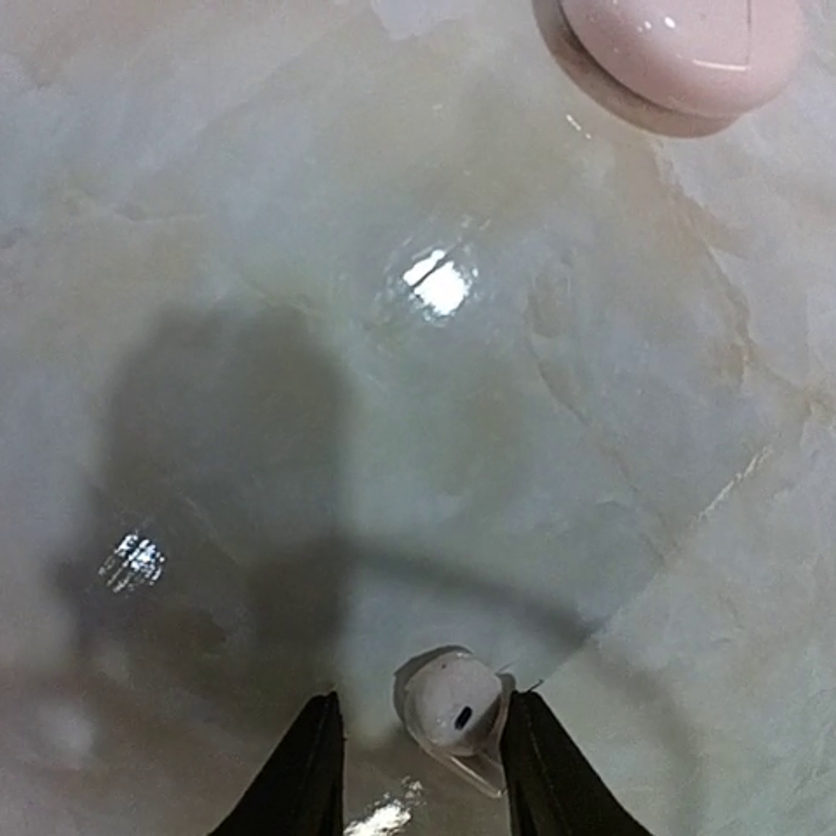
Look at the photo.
### Project the fingertip-to-pink charging case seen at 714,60 vector onto the approach axis: how long is it in cm? Round it. Number only.
3

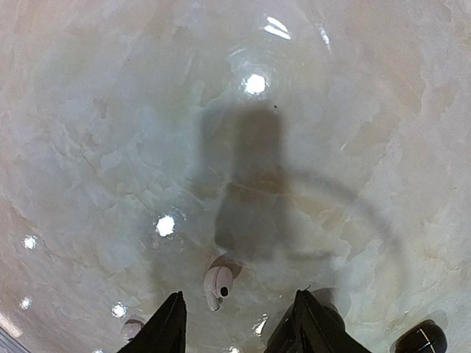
### Project the fingertip-to-white earbud seen at 218,279 vector onto the approach axis: how long is it in cm? Round it. Number only.
3

